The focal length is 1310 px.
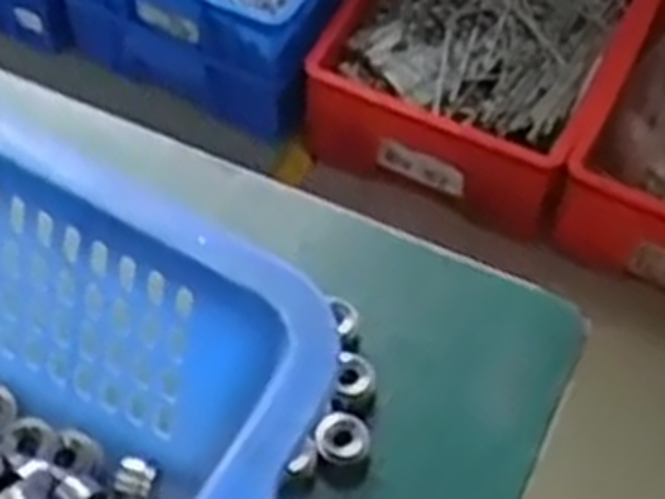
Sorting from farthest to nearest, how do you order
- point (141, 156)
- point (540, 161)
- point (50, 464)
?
point (540, 161), point (141, 156), point (50, 464)

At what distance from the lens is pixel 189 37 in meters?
1.58

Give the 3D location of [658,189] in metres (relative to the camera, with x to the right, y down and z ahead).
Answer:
(0.393, -0.072, 1.567)

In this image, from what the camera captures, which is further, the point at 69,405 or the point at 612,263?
the point at 612,263

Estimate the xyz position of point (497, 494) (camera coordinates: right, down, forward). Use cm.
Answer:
(6.0, 8.9, 48.2)

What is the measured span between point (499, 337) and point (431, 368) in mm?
32

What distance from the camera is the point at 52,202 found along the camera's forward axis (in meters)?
0.43

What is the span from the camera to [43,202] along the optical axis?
432mm

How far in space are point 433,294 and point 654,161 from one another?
1113 millimetres

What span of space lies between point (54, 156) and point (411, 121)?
1.06m

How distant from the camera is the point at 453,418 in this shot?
50.9 centimetres

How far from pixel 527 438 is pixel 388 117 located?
39.59 inches

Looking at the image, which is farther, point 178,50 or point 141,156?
point 178,50

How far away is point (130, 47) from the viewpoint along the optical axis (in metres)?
1.65

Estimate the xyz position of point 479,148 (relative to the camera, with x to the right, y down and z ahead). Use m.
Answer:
(0.164, -0.112, 1.457)

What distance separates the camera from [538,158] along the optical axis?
4.614ft

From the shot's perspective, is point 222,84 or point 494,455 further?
point 222,84

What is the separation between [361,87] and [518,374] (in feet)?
3.25

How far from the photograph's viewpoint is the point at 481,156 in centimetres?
146.7

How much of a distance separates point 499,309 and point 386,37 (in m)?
1.09

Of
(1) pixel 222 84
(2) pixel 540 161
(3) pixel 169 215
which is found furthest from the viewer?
(1) pixel 222 84

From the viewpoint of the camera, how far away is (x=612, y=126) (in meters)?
1.58

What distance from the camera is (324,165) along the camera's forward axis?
1.62 meters
